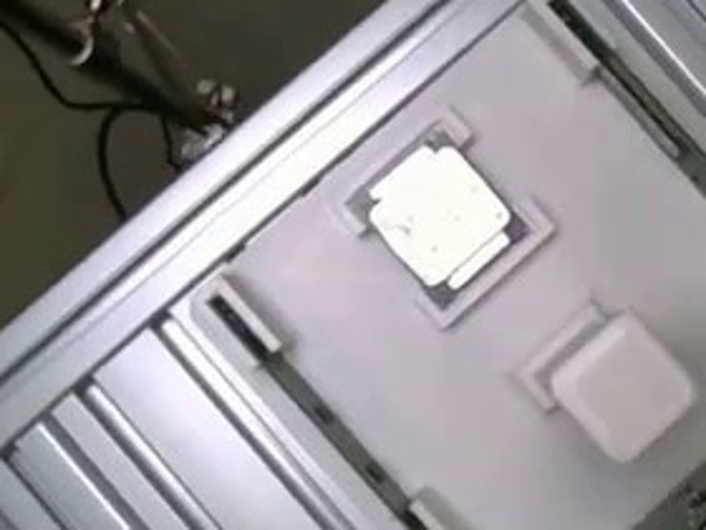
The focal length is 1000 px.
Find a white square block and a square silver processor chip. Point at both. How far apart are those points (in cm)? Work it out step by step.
White square block: pixel (616, 387), depth ≈ 24.0 cm
Square silver processor chip: pixel (445, 215), depth ≈ 37.2 cm
Difference across the image ≈ 6.6 cm
Depth difference = 37.2 - 24.0 = 13.2 cm
Total distance = √(difference across the image² + depth difference²) = √(6.6² + 13.2²) = 14.8 cm
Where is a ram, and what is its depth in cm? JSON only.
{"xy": [336, 427], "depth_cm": 37.4}
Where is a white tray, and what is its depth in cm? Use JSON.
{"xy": [669, 268], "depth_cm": 38.3}
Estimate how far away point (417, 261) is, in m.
0.372
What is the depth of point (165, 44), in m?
1.305
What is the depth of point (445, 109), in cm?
37.7
